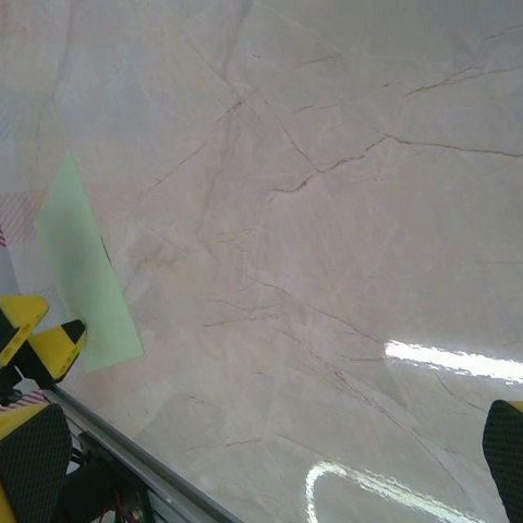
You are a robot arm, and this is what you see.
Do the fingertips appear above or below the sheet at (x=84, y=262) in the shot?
Below.
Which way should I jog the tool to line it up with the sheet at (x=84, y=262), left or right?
Left.
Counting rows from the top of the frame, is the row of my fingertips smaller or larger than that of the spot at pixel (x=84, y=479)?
Smaller.
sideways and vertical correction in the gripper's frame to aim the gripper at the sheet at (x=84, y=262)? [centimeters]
18.9 cm to the left, 11.6 cm down.
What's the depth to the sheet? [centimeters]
Around 42.8 cm.
